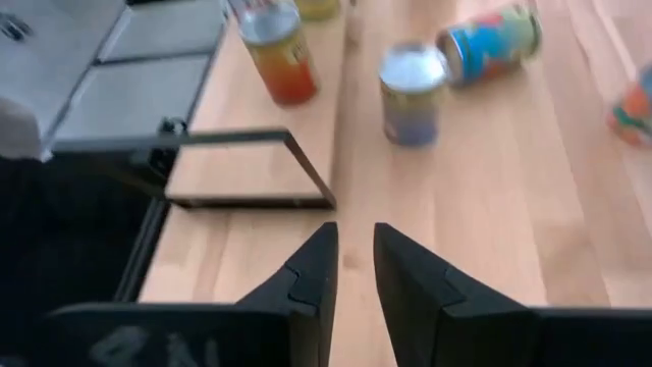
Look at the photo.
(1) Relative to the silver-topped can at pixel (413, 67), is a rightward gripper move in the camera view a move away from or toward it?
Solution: toward
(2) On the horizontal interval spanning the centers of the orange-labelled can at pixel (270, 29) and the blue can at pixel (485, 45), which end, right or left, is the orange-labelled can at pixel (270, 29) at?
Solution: left
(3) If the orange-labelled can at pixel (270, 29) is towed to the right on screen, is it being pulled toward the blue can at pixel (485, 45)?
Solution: yes
